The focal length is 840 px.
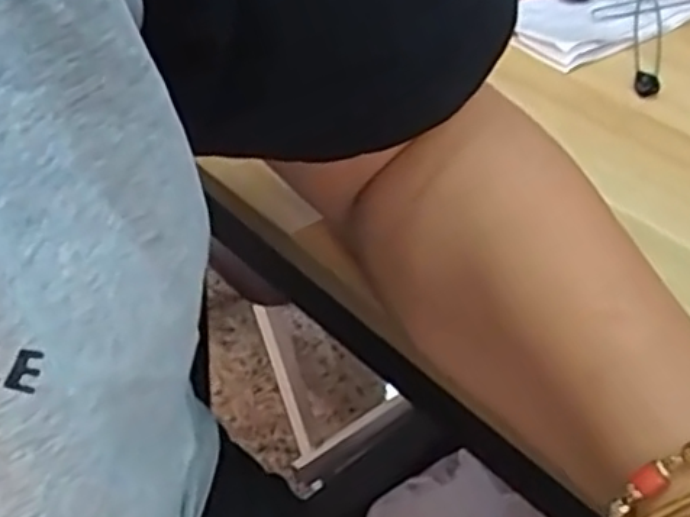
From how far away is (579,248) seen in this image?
0.825 ft

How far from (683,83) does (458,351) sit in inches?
11.85

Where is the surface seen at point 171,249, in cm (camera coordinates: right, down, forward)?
(-4.4, -0.3, 21.9)

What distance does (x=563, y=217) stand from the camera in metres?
0.26

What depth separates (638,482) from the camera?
0.20 metres

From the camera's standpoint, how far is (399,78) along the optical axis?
0.820 ft

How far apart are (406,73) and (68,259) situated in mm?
114

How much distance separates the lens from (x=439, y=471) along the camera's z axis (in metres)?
1.00

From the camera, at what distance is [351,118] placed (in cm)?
26.3

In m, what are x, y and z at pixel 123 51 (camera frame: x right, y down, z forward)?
(-0.048, -0.045, 0.181)

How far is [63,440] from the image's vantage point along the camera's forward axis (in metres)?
0.19

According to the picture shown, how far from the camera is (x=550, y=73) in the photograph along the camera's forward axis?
504 millimetres

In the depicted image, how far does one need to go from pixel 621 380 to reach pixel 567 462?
1.61 inches

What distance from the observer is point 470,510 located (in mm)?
954

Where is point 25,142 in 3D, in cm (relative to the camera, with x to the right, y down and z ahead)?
(-6.6, -2.4, 17.6)

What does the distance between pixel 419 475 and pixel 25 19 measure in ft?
2.96
